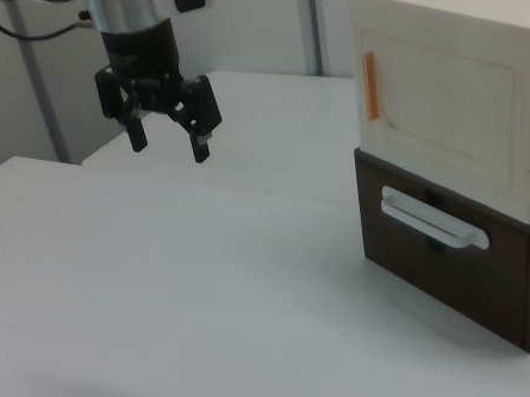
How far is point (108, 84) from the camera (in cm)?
83.9
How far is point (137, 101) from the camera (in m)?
0.826
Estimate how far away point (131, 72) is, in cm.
77.1
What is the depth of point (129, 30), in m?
0.749
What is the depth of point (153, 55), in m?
0.764
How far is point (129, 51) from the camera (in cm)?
75.7
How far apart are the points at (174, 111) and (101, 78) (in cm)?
10.1
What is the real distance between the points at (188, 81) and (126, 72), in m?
0.066
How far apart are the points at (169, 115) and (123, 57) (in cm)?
8.2
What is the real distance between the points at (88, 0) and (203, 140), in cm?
19.1
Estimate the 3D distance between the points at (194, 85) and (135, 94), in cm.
7.8
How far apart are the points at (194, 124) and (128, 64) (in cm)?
9.9
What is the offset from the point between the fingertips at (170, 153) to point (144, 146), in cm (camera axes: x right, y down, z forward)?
-3.6, -1.1, 2.1
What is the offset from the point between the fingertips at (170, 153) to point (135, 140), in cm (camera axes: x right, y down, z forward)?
-4.4, -1.6, 0.2
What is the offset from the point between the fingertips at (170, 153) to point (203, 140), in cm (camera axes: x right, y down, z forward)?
4.5, -1.0, -4.4
